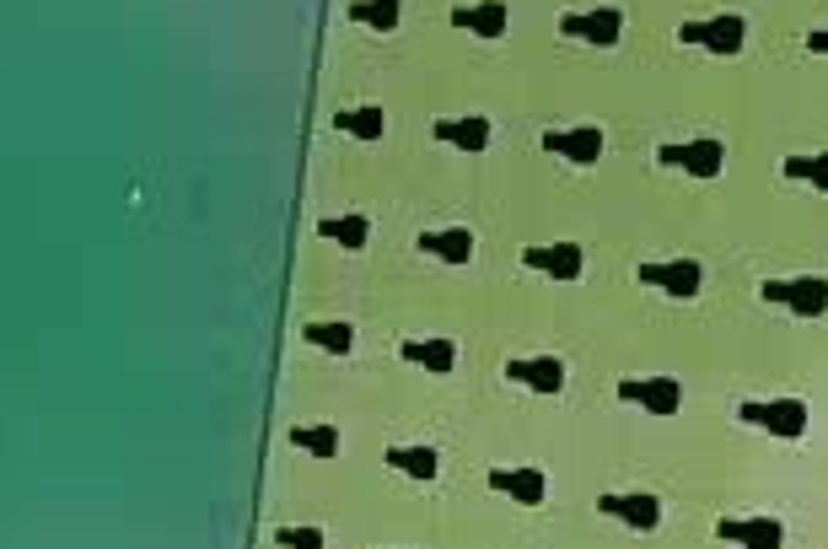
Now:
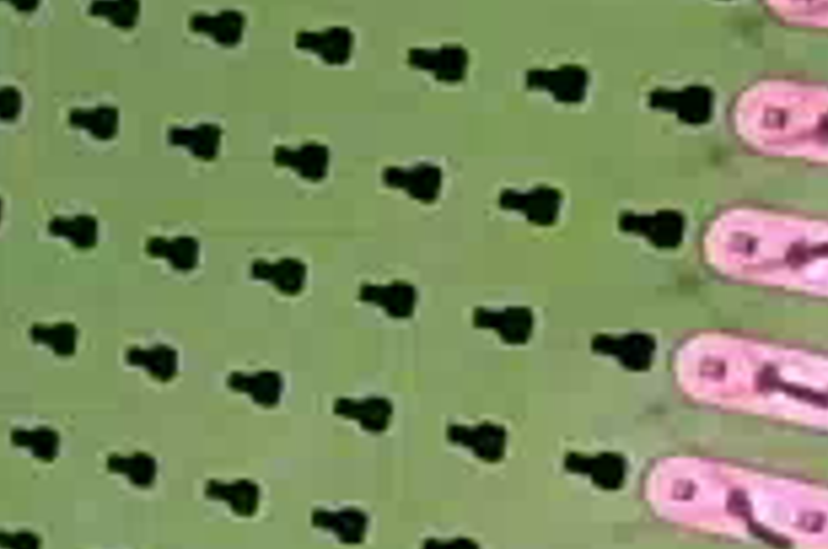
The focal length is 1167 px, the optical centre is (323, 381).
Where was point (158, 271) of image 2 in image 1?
[538, 282]
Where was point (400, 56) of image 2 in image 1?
[799, 40]
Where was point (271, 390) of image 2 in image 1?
[667, 398]
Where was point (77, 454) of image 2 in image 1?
[457, 472]
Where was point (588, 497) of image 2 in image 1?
out of view
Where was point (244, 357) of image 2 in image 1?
[636, 365]
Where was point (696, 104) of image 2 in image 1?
out of view
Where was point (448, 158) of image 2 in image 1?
out of view
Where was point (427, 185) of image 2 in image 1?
out of view
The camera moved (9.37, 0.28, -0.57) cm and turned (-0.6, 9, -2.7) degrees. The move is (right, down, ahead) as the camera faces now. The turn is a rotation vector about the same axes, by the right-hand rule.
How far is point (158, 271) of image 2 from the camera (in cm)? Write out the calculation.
Match in image 1: (538, 282)
Lens distortion: small
Corrected for the turn = (538, 282) rotated by (0.6, -9, 2.7) degrees = (357, 277)
Disparity in x = 357 - 158 = 199 px
Pixels from centre = 357 - 323 = 34 px
Depth = (focal length × move right - pixels from centre × move ahead) / disparity = (1167 × 9.37 - 34 × (-0.57)) / 199 = (10934.79 - (-19.38)) / 199 = 10954.17 / 199 = 55.0 cm
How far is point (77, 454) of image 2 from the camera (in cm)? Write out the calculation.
Match in image 1: (457, 472)
Lens distortion: small
Corrected for the turn = (457, 472) rotated by (0.6, -9, 2.7) degrees = (269, 461)
Disparity in x = 269 - 77 = 192 px
Pixels from centre = 269 - 323 = -54 px
Depth = (focal length × move right - pixels from centre × move ahead) / disparity = (1167 × 9.37 - (-54) × (-0.57)) / 192 = (10934.79 - 30.78) / 192 = 10904.01 / 192 = 56.8 cm
